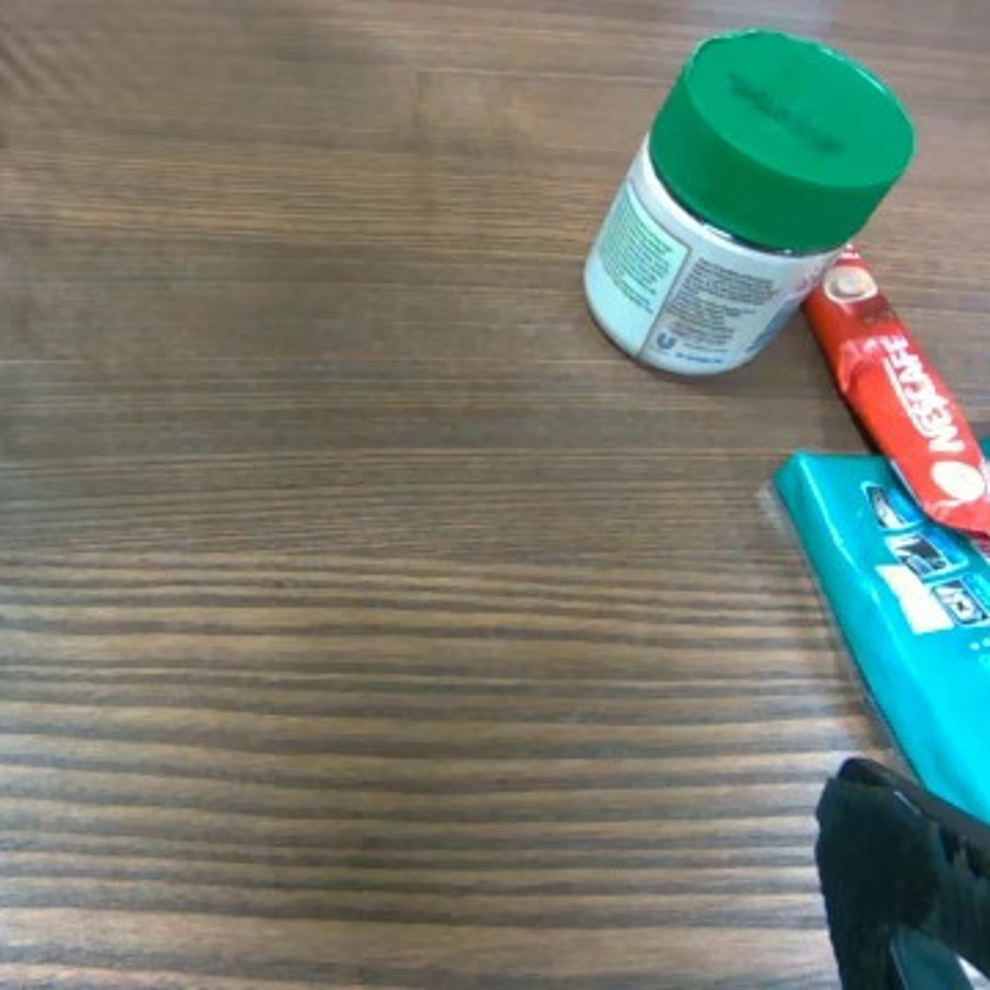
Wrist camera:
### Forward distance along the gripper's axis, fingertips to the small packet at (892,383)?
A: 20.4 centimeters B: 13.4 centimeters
A: 20.4 centimeters

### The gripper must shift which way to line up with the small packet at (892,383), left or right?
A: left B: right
B: right

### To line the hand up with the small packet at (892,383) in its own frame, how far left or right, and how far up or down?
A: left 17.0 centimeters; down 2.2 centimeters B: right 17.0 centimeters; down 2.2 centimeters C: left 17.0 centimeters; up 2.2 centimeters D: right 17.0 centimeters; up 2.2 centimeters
B: right 17.0 centimeters; down 2.2 centimeters

